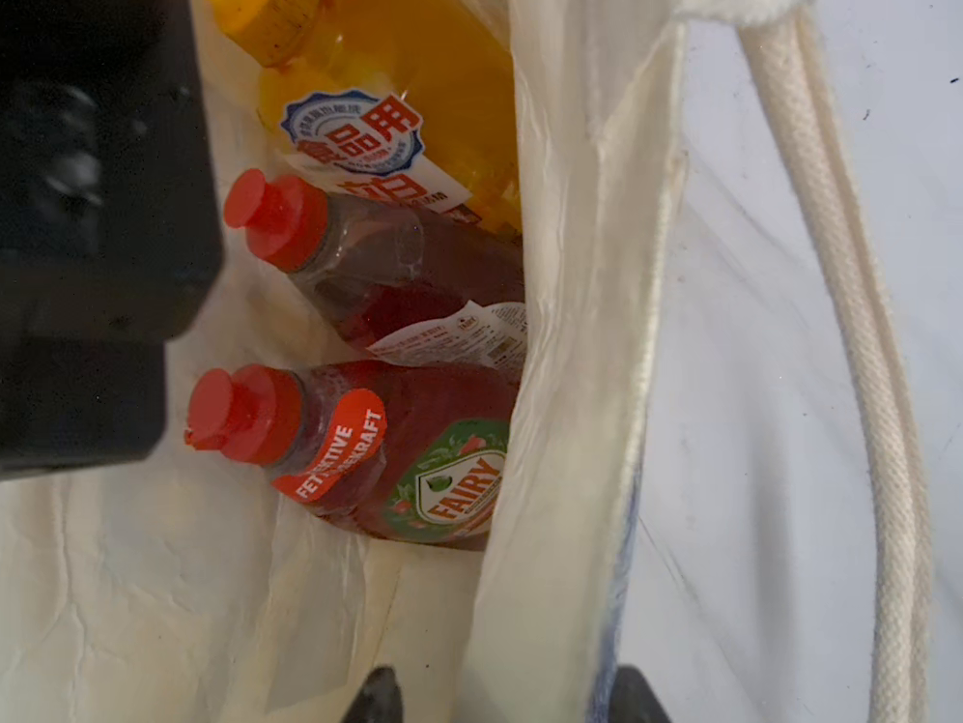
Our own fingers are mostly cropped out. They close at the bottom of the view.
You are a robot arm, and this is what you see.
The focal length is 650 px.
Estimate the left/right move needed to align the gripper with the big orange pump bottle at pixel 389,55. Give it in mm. 40 mm to the left
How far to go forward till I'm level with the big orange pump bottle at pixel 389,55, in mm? 178 mm
